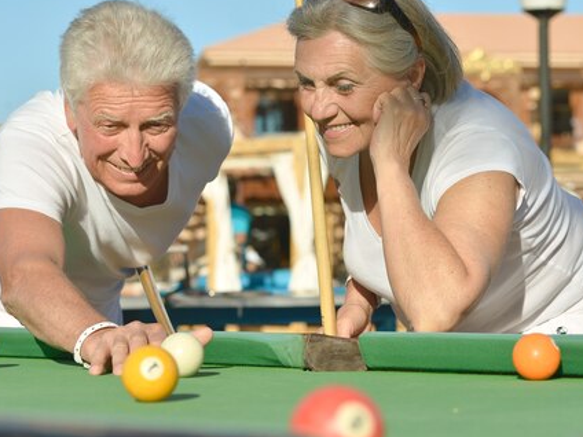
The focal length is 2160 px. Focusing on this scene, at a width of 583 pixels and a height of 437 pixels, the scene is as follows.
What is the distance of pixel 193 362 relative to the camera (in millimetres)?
4399

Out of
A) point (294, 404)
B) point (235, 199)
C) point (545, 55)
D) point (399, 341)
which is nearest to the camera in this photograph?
point (294, 404)

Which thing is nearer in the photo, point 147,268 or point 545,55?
point 147,268

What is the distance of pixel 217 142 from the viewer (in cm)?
718

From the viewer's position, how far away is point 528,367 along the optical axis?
4.24m

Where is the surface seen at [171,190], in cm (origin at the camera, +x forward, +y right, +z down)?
(672, -37, -9)

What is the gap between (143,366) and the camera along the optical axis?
358 cm

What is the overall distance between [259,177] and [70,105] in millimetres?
33907

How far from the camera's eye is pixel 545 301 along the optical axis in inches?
239

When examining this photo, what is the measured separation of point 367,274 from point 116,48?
38.9 inches

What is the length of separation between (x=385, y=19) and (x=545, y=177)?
62 cm

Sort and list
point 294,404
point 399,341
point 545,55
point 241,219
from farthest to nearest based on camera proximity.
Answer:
point 241,219 → point 545,55 → point 399,341 → point 294,404

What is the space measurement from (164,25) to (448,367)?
74.9 inches

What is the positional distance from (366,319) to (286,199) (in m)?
20.6

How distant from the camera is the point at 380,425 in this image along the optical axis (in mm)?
2258

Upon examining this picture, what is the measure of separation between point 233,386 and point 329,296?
2.27 meters

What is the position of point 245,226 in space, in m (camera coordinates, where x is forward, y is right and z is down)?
(30.19, -0.64, 0.11)

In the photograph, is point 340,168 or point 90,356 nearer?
point 90,356

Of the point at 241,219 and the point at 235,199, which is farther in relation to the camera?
the point at 235,199

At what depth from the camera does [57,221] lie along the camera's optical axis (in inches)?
234

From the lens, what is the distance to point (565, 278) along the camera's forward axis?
20.0 feet

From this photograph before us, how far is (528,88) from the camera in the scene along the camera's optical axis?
44.6m

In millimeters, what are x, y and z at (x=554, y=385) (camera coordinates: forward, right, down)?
(4088, 499, 316)
